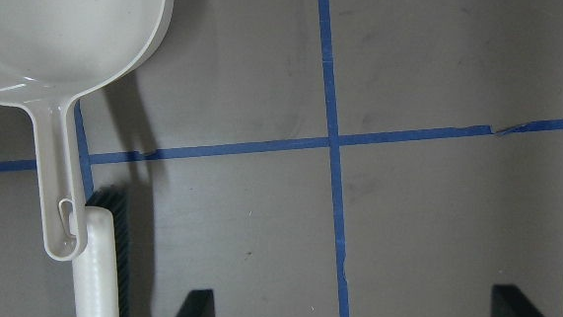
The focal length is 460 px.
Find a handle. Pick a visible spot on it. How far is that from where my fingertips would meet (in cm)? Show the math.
Where the fingertips would meet: pixel (351, 299), depth ≈ 16.0 cm
Handle: pixel (62, 198), depth ≈ 36.4 cm
Ahead = object depth - fingertip depth = 36.4 - 16.0 = 20.4 cm
Right of the fingertips ≈ -21.5 cm
Down from the fingertips ≈ -0.6 cm
Straight-line distance = sqrt(ahead^2 + right^2 + down^2) = sqrt(20.4^2 + (-21.5)^2 + (-0.6)^2) = 29.6 cm
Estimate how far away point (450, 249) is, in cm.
46.2
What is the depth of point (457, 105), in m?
0.437
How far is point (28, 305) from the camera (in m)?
0.471
